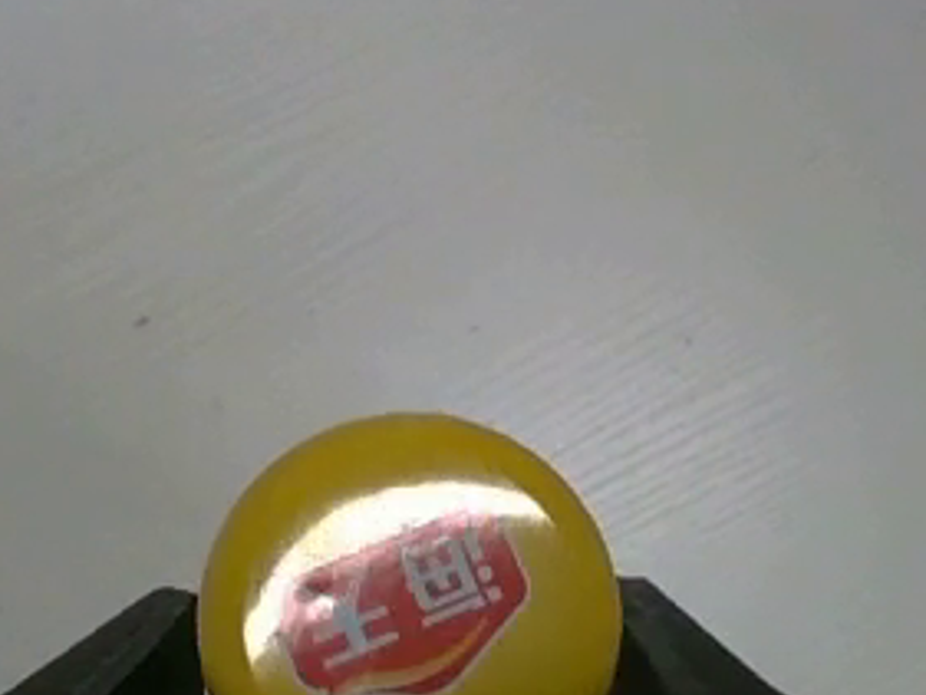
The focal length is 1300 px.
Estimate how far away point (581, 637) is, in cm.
9.9
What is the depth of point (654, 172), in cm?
31.8
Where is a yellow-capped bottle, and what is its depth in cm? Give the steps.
Location: (413, 597)
Edges: (202, 640), (617, 640)
Size in pixels = 617 - 202 = 415 px
Physical size: about 3.2 cm
Depth = focal length * physical size / size in pixels = 1300 * 3.2 / 415 = 10.0 cm
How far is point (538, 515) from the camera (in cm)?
9.9
